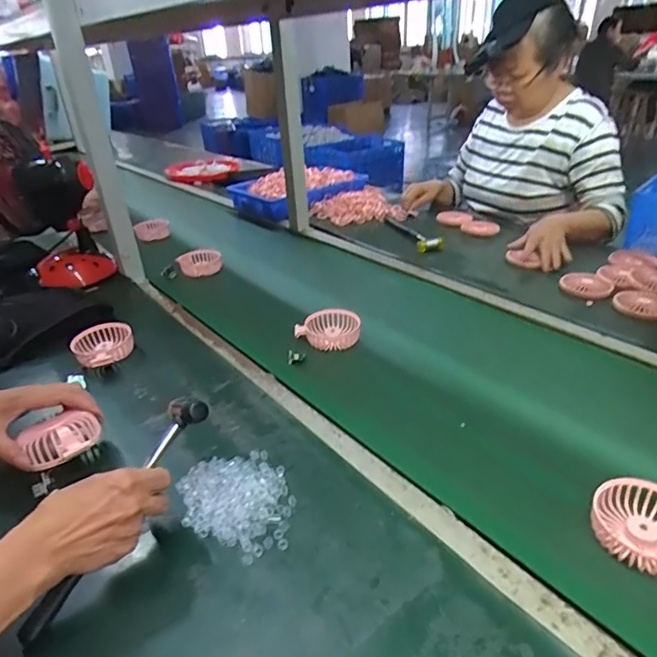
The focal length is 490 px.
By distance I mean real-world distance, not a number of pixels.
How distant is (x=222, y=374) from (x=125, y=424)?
0.15m

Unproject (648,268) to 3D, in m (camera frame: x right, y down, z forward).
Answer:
(0.631, -0.118, 0.964)

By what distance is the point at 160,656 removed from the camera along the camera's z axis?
406 millimetres

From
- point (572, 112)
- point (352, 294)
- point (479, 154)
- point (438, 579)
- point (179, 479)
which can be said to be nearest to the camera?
point (438, 579)

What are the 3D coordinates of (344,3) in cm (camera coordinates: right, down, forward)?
(3.3, -68.6, 103.5)

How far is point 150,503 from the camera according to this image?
44.3 cm

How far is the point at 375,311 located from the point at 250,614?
27.81 inches

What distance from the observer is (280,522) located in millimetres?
495

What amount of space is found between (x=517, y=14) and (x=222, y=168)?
51.85 inches

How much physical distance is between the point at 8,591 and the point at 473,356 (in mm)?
722

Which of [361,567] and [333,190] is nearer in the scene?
[361,567]

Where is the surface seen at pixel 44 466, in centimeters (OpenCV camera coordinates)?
(-31.6, 15.4, 54.6)

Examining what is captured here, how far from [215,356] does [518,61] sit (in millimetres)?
990

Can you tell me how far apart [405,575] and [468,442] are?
0.691ft

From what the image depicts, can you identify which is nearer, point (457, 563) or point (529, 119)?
point (457, 563)

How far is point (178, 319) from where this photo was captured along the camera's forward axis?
2.957 ft

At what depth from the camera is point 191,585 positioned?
0.45 meters

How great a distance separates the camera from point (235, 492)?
1.702 ft

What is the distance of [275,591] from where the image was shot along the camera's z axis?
436mm

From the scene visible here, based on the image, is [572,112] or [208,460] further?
[572,112]

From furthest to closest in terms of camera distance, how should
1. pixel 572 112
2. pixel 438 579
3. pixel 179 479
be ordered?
1. pixel 572 112
2. pixel 179 479
3. pixel 438 579

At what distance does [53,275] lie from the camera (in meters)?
1.05

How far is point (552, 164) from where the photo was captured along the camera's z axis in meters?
1.23
